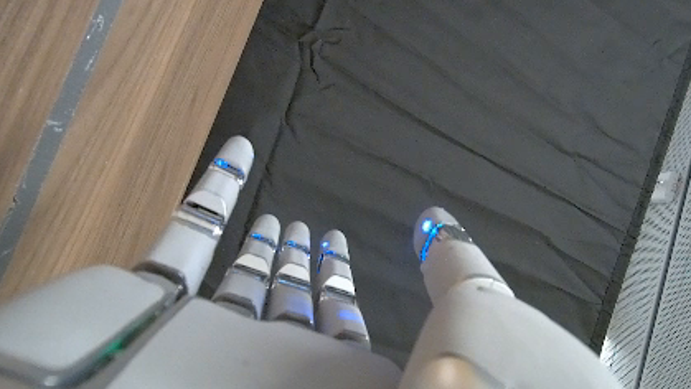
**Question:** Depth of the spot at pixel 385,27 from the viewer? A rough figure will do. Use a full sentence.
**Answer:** Seen from the camera, the spot at pixel 385,27 lies at a depth of 68 cm.

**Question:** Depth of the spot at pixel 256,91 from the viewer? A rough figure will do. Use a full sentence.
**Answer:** Seen from the camera, the spot at pixel 256,91 lies at a depth of 60 cm.

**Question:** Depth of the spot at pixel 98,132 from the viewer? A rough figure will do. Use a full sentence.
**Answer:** Seen from the camera, the spot at pixel 98,132 lies at a depth of 27 cm.

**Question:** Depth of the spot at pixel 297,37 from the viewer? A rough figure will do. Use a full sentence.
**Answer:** Seen from the camera, the spot at pixel 297,37 lies at a depth of 63 cm.

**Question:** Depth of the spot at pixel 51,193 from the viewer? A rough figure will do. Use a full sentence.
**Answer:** Seen from the camera, the spot at pixel 51,193 lies at a depth of 24 cm.

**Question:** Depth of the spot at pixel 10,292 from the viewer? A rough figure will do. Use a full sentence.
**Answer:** Seen from the camera, the spot at pixel 10,292 lies at a depth of 23 cm.

